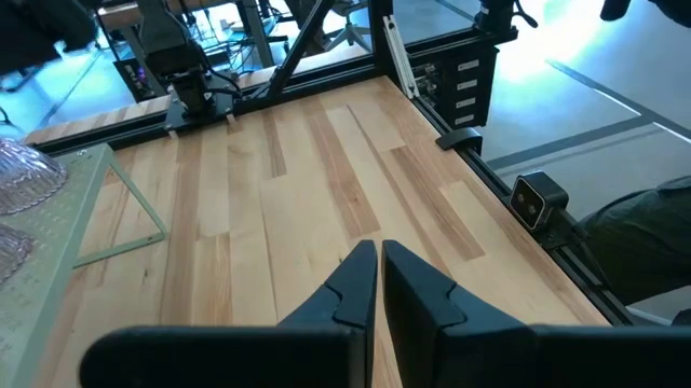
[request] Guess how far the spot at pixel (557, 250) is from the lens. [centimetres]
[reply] 35.8
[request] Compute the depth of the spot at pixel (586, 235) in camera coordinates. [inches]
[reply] 12.8
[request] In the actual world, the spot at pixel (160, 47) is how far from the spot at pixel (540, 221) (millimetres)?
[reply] 607
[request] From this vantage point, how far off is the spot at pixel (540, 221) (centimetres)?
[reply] 35.7
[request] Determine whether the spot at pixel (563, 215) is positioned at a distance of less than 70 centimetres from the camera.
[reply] Yes
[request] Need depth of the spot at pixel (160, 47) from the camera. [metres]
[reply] 0.565
